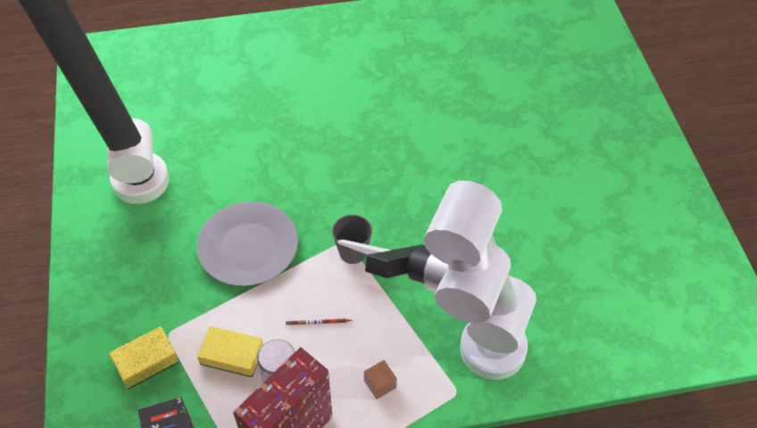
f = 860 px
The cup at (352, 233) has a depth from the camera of 1.71 metres.
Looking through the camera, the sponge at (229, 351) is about 1.55 metres away.
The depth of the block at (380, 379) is 1.51 metres.
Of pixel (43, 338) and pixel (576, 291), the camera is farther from pixel (43, 338).
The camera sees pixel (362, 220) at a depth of 1.67 metres.
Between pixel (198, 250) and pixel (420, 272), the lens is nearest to pixel (420, 272).
